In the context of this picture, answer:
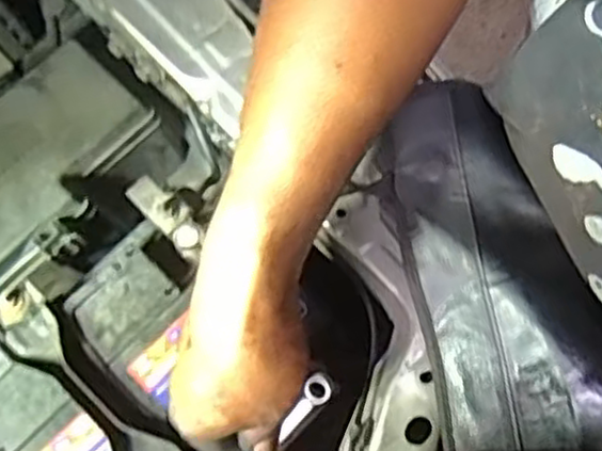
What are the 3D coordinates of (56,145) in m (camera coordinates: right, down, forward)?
(-0.177, -0.058, 0.597)

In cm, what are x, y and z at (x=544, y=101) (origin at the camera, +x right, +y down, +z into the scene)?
(12.2, -6.2, 37.4)

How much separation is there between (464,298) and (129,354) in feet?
0.760

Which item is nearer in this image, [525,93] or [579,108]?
[579,108]

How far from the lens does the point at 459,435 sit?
44.7 centimetres

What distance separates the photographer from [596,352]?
41.4 centimetres

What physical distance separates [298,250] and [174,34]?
8.95 inches

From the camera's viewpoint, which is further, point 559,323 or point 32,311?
point 32,311

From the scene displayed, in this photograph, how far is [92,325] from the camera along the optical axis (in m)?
0.542

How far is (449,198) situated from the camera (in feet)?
1.492

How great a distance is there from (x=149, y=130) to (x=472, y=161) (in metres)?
0.283

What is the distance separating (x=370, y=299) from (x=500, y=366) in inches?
4.51

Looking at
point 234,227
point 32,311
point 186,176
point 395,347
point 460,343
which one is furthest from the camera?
point 186,176

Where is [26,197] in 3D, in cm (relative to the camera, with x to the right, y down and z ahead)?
(-19.4, -1.9, 58.5)

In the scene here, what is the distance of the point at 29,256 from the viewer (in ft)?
1.950

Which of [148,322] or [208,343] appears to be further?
[148,322]

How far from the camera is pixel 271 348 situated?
405 millimetres

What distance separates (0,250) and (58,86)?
130 mm

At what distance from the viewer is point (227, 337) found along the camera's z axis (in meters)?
0.399

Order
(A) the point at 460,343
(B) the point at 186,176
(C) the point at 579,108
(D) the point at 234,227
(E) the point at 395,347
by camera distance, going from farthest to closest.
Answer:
(B) the point at 186,176 → (E) the point at 395,347 → (A) the point at 460,343 → (D) the point at 234,227 → (C) the point at 579,108

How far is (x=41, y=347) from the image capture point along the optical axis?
53.5 centimetres

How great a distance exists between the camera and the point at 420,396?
46.7 cm

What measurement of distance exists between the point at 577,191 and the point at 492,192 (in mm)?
89
